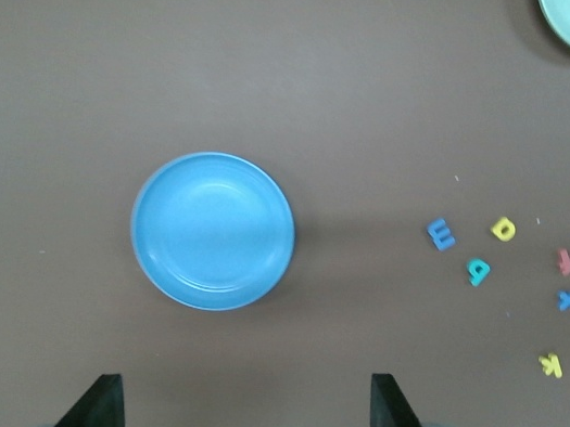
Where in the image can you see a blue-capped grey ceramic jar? No blue-capped grey ceramic jar in view.
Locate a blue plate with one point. column 213, row 232
